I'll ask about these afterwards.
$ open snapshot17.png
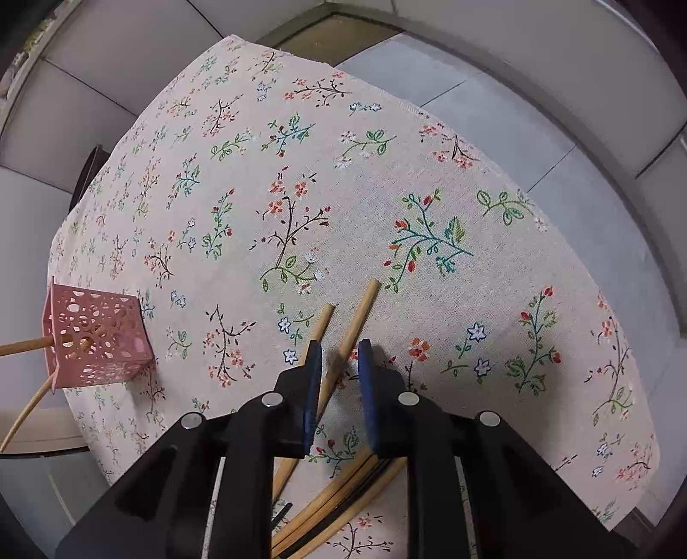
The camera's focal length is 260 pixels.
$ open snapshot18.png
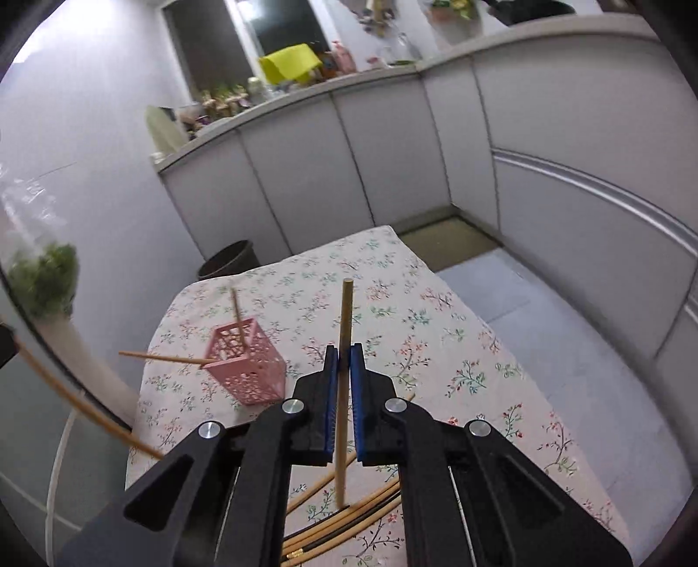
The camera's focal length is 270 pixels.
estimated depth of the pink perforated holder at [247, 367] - 28.9 cm
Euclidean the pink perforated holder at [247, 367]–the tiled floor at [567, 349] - 74.2 cm
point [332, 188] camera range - 107.5 cm
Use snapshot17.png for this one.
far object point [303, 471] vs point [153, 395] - point [153, 395]
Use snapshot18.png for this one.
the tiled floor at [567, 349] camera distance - 51.6 cm
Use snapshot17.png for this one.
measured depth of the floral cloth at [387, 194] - 13.7 cm
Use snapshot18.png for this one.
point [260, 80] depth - 119.7 cm
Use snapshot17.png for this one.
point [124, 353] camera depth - 16.1 cm
